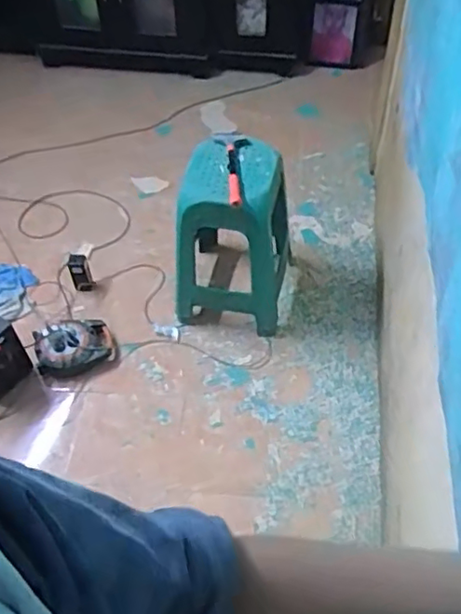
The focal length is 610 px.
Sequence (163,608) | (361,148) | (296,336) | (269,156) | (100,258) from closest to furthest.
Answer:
(163,608)
(269,156)
(296,336)
(100,258)
(361,148)

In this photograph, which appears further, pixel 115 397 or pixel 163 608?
pixel 115 397

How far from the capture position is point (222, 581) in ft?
1.126

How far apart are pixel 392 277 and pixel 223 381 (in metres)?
0.605

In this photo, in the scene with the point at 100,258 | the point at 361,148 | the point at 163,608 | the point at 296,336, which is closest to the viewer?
the point at 163,608

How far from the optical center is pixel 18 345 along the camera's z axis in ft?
5.989

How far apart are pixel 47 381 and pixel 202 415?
45.5 centimetres

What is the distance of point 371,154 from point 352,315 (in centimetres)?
82.7

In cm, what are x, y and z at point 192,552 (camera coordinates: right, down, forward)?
(-2.2, 14.3, 34.9)

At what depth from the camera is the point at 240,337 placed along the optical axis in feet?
6.568

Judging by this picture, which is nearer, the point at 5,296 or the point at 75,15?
the point at 5,296

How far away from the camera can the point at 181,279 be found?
1920mm

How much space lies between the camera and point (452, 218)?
1.170 meters

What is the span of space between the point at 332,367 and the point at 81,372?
0.765 metres

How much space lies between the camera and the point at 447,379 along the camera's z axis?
3.644 feet

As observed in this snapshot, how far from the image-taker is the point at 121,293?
2035 millimetres

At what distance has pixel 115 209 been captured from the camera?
2400mm

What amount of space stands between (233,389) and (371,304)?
58.0cm

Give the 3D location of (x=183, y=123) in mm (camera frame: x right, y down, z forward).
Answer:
(-182, -753, 2648)

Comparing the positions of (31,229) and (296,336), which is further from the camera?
(31,229)

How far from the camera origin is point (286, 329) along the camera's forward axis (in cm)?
202.3

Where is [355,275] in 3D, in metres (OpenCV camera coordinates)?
(0.449, -0.107, 2.163)

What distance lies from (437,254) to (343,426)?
0.735 m
